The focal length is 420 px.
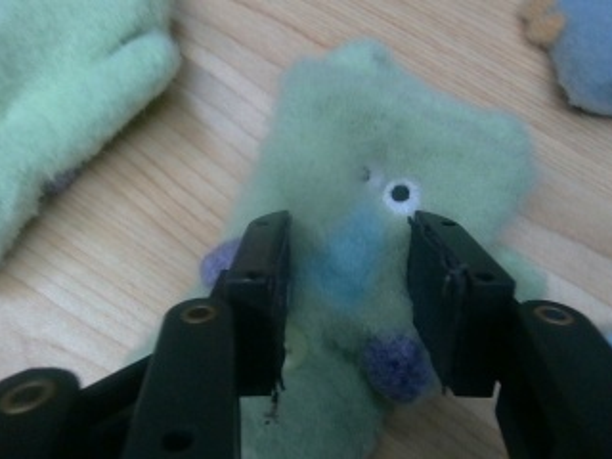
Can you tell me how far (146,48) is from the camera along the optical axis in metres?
0.118

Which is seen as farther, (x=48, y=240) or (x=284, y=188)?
(x=48, y=240)

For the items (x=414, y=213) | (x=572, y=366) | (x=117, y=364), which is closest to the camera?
(x=572, y=366)

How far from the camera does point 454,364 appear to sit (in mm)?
69

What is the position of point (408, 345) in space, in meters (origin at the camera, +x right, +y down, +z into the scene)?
(0.021, 0.023, 0.084)

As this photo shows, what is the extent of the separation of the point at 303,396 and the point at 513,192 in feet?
0.211

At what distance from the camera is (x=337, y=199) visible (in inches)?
3.60

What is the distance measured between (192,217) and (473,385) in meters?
0.088

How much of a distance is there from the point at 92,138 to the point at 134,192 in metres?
0.019

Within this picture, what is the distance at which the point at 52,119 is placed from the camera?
0.367 ft

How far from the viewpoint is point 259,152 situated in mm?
130

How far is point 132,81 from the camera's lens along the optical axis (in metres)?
0.116

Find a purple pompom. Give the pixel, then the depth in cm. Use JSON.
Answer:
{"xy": [396, 368], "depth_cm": 8.2}

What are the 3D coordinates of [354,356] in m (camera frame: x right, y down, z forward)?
(0.010, 0.027, 0.088)

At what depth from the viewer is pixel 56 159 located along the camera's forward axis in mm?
112

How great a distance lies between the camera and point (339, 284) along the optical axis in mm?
90

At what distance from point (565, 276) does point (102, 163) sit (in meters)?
0.142

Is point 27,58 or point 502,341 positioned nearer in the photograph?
point 502,341
